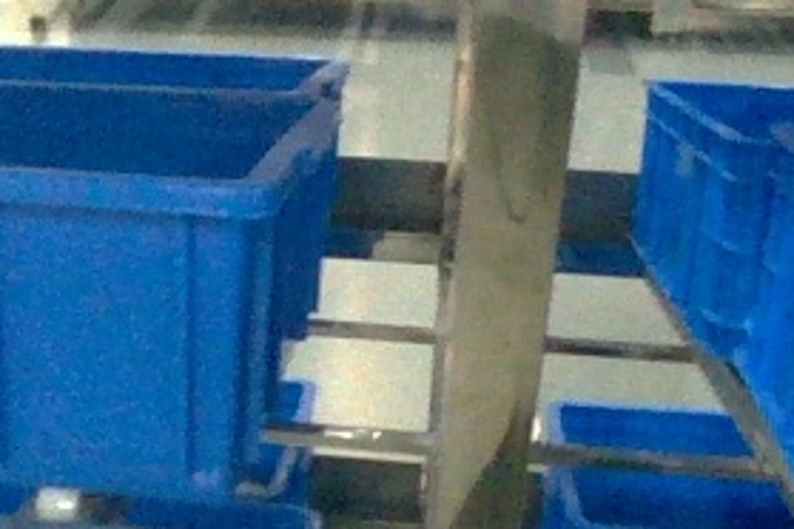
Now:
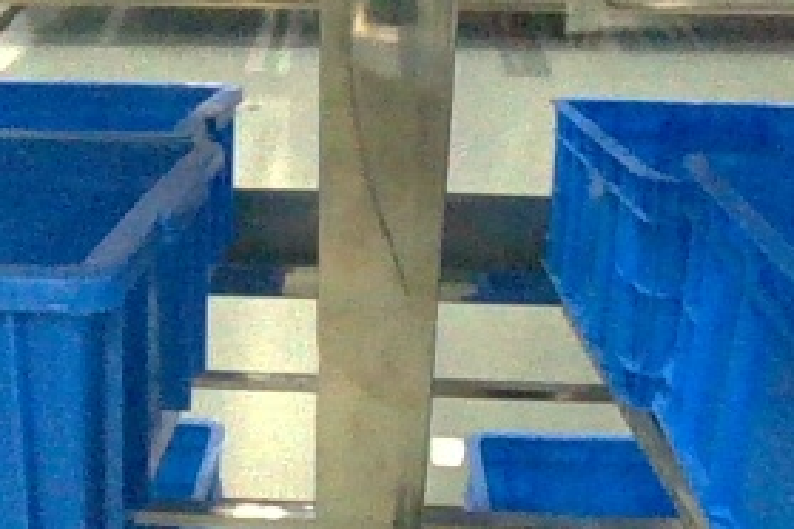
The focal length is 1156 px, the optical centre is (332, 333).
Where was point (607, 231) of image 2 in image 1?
[695, 197]
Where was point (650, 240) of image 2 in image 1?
[736, 200]
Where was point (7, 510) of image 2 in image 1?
[167, 392]
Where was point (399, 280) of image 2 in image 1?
[533, 177]
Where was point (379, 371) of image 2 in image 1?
[510, 257]
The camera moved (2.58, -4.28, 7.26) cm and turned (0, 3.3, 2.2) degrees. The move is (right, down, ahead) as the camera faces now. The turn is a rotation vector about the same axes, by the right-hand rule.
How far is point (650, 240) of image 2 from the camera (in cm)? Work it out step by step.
Same point in image 1: (736, 200)
Lens distortion: small
Without the rotation = (736, 200) rotated by (0, -3.3, -2.2) degrees = (657, 189)
Shift in y = 189 - 240 = -51 px
Pixels from centre = 189 - 333 = -144 px
Depth = (focal length · move down - pixels from centre · move ahead) / shift = (1156 · (-4.28) - (-144) · 7.26) / (-51) = (-4947.68 - (-1045.44)) / (-51) = -3902.24 / (-51) = 76.5 cm
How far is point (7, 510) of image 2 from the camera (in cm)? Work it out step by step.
Same point in image 1: (167, 392)
Lens distortion: small
Without the rotation = (167, 392) rotated by (0, -3.3, -2.2) degrees = (101, 400)
Shift in y = 400 - 510 = -110 px
Pixels from centre = 400 - 333 = 67 px
Depth = (focal length · move down - pixels from centre · move ahead) / shift = (1156 · (-4.28) - 67 · 7.26) / (-110) = (-4947.68 - 486.42) / (-110) = -5434.1 / (-110) = 49.4 cm
